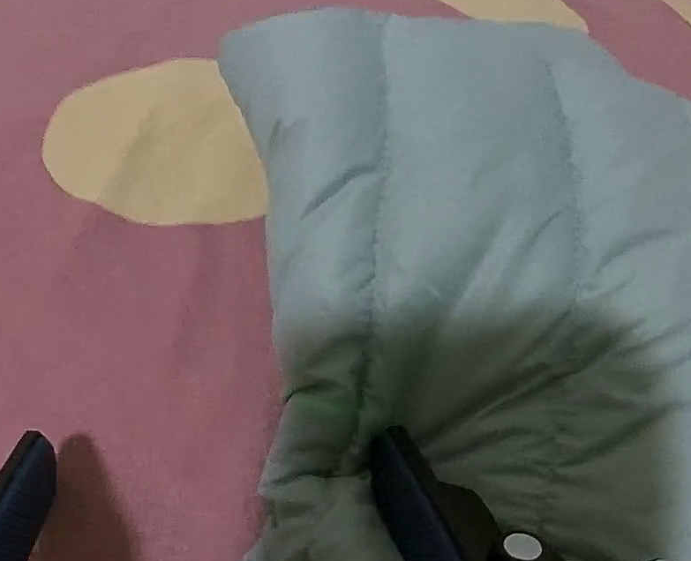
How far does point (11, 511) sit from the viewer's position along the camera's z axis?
0.244ft

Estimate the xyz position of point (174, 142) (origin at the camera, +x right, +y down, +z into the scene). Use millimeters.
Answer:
(-58, -49, 179)

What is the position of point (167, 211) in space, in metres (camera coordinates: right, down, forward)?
(-0.054, -0.022, 0.158)

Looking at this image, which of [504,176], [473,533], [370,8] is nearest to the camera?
[473,533]

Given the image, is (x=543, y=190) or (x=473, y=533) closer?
(x=473, y=533)

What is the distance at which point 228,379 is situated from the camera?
0.128 metres

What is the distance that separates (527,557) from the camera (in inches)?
2.94

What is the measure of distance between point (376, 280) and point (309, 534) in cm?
5.3

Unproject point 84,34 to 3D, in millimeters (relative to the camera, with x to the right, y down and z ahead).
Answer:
(-121, -124, 223)

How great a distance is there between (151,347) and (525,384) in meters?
0.091

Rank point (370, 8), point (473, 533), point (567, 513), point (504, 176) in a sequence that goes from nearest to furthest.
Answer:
1. point (473, 533)
2. point (567, 513)
3. point (504, 176)
4. point (370, 8)

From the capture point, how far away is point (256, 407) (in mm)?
126

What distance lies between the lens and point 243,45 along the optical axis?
0.150m

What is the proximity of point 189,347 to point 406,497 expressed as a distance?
0.222 feet

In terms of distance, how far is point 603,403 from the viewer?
0.363 ft

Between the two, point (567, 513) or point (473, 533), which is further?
point (567, 513)

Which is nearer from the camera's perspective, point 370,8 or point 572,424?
point 572,424

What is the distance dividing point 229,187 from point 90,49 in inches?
4.67

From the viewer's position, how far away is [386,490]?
102mm

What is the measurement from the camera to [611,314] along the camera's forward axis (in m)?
0.116

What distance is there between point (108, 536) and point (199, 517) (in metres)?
0.021

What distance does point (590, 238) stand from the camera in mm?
126

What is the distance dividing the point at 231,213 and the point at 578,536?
0.131 metres
